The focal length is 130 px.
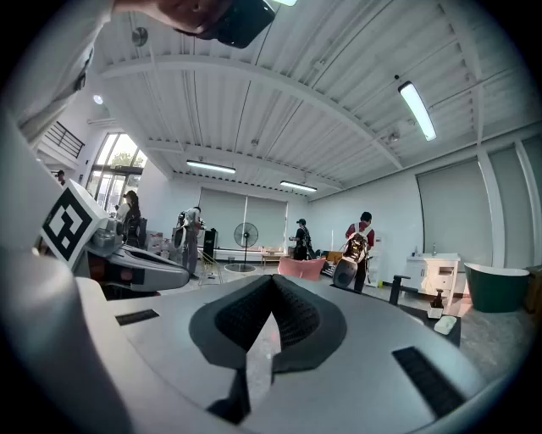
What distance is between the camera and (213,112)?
1.616m

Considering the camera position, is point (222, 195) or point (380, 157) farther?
point (222, 195)

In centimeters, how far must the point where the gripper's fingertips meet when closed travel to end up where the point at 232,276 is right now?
240.8

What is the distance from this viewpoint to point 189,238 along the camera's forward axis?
7.698ft

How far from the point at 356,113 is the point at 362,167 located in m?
1.793

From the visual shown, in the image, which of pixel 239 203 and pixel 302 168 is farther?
pixel 239 203

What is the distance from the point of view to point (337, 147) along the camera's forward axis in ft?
7.370

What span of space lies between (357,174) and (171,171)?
5.884 m

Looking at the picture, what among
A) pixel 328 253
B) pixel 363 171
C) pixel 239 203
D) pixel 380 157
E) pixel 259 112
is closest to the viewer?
pixel 259 112

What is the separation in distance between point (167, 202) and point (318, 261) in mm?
4897

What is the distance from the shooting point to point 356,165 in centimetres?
276.9

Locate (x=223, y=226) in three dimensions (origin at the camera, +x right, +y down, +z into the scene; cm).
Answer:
(-174.0, 52.8, 440.7)

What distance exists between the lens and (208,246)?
359.1cm

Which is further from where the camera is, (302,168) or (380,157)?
(302,168)

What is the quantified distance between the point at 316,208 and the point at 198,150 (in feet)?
15.159

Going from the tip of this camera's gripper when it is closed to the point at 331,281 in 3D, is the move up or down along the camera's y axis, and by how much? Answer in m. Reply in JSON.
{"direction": "down", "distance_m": 1.685}

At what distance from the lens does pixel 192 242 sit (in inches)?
94.56

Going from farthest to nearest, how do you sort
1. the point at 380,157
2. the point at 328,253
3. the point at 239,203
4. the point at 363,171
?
the point at 239,203, the point at 328,253, the point at 363,171, the point at 380,157

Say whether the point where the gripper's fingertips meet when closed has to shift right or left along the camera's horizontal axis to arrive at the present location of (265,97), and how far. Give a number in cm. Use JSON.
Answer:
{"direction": "left", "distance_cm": 8.9}

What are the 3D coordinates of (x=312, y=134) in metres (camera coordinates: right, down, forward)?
(0.718, -1.382, 2.022)

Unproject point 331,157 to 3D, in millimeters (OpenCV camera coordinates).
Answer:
(1330, -1236, 2615)

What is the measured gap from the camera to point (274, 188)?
16.517 ft

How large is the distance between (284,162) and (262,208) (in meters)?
2.347

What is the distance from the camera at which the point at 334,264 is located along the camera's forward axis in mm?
3227

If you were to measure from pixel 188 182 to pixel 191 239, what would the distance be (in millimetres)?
2677

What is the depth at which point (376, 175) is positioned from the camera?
2.761 m

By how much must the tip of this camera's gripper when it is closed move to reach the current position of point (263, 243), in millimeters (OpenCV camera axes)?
(-336, 1189, 4819)
